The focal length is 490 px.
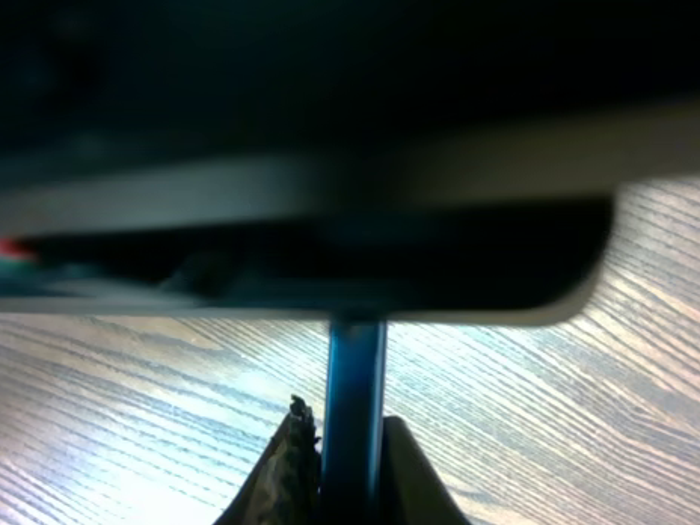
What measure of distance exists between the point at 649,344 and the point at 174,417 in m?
0.298

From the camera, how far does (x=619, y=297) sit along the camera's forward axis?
0.307 meters

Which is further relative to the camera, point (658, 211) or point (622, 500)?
point (658, 211)

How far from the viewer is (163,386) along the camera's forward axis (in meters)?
0.303

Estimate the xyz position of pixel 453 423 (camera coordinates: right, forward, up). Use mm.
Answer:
(63, 299, -98)

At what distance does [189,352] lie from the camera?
1.002ft

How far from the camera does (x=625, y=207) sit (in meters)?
0.312

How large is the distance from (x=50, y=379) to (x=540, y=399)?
303 mm

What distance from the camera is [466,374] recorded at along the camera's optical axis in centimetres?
30.2

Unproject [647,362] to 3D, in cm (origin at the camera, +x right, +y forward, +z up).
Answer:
(18.6, 30.2, -6.3)

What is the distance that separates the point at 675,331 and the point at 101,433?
1.186 feet

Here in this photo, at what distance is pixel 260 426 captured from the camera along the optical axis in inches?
11.80

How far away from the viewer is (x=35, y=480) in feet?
0.976

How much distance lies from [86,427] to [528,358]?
27.5 centimetres

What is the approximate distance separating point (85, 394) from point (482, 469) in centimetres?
24.7

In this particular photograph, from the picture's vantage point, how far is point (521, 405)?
0.299 meters

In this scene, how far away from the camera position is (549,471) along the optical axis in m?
0.295

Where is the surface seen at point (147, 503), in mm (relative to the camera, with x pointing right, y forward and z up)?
(-122, 295, -144)

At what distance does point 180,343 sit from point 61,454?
97 mm
